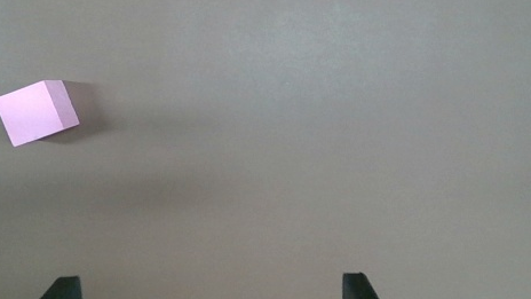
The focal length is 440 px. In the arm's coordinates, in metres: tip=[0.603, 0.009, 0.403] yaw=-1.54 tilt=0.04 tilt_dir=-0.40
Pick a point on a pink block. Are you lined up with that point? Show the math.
Pink block: at (36, 111)
Going straight down, the gripper lands at: (226, 139)
Error right in the image ≈ -0.213 m
Error up in the image ≈ 0.043 m
Image right, in the arm's axes = (cos(yaw), sin(yaw)) = (cos(-1.54), sin(-1.54)) = (0.031, -1.000)
Image up, in the arm's axes = (-sin(yaw), cos(yaw)) = (1.000, 0.031)
Move = error right · image right + error up · image up = -0.213 · (0.031, -1.000) + 0.043 · (1.000, 0.031) = (0.036, 0.214) m
Goal = tip + move = (0.603, 0.009) + (0.036, 0.214) = (0.639, 0.223) m
Length of the move = √(0.036² + 0.214²) = 0.217 m
Lined up (within 0.02 m)? 0.217 ≥ 0.02, so no
